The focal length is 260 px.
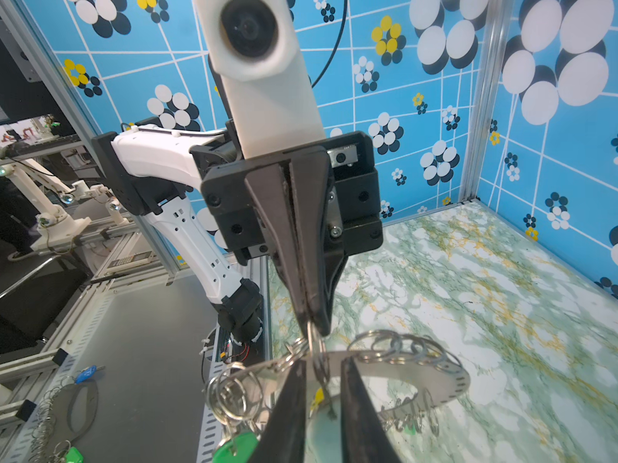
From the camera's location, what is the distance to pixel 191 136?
1.229 feet

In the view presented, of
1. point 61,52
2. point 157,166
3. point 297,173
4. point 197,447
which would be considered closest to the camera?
point 297,173

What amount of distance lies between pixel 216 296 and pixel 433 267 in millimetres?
523

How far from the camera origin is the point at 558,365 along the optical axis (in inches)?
17.29

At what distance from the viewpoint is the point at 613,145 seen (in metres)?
0.473

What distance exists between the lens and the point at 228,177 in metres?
0.148

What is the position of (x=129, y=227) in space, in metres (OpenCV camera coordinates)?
(-0.739, -0.017, 1.116)

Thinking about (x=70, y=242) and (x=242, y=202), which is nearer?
(x=242, y=202)

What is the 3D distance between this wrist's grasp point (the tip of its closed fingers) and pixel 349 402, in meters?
0.026

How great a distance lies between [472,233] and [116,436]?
0.926 metres

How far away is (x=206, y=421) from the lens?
19.56 inches

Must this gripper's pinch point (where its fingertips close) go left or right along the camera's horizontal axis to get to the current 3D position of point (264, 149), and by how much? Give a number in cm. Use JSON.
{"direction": "left", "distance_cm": 3.2}

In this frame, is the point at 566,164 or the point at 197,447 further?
the point at 566,164

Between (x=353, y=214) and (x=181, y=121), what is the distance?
25.47 inches

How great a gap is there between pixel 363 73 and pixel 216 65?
65.5cm

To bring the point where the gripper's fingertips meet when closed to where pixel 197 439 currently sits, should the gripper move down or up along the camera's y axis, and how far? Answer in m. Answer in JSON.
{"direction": "down", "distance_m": 0.296}

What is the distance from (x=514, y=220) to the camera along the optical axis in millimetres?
737

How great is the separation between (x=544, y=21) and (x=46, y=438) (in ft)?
4.291

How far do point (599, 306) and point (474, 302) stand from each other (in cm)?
22.8

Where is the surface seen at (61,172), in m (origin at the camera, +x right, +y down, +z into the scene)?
(-0.947, -0.216, 1.043)

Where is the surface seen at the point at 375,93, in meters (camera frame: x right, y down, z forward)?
(0.181, -0.352, 0.683)

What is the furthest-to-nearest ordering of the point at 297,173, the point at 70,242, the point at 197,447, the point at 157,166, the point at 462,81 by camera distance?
the point at 70,242
the point at 462,81
the point at 197,447
the point at 157,166
the point at 297,173

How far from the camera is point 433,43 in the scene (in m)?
0.641

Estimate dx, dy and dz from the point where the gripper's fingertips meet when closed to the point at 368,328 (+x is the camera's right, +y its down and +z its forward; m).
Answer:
(0.130, 0.151, 0.476)

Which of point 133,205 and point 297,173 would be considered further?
point 133,205

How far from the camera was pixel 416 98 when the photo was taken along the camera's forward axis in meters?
0.708

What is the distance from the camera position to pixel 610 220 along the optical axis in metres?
0.504
